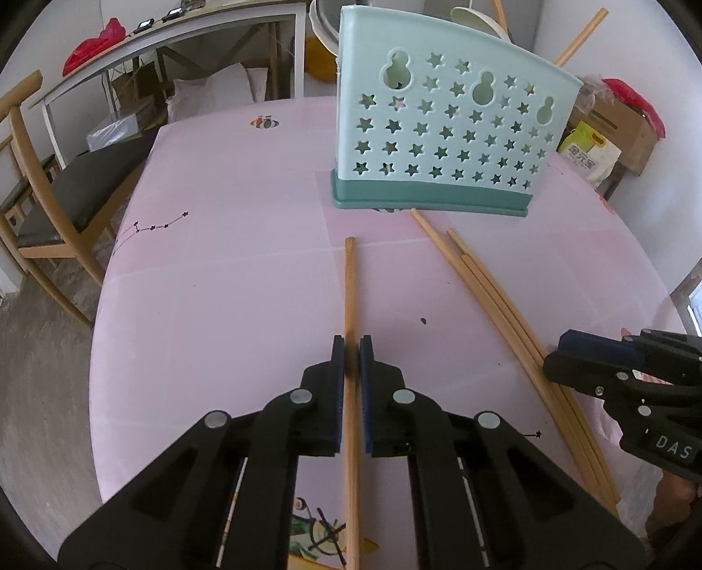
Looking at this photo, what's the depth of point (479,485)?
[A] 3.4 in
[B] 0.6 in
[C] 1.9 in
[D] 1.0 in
[C] 1.9 in
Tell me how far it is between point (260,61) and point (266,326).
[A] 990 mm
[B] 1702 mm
[B] 1702 mm
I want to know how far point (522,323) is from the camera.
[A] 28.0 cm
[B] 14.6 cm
[B] 14.6 cm
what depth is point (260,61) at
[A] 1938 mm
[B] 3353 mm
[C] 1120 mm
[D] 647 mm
[C] 1120 mm
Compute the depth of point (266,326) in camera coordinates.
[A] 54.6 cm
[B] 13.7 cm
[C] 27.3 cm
[B] 13.7 cm
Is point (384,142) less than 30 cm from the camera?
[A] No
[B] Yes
[B] Yes
